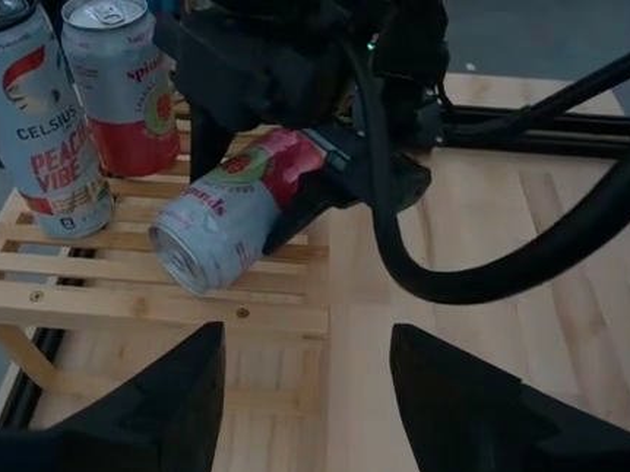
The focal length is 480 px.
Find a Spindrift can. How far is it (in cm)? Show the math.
Pixel: (212, 227)
Opposite edges: (209, 172), (266, 235)
Size in pixels = sqrt((266 - 209)^2 + (235 - 172)^2) = 85 px
Actual size: about 5.3 cm
Distance from the camera = focal length * actual size / size in pixels = 480 * 5.3 / 85 = 29.9 cm
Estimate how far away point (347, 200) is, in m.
0.248
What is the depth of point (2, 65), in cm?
23.2
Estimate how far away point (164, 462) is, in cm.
6.1
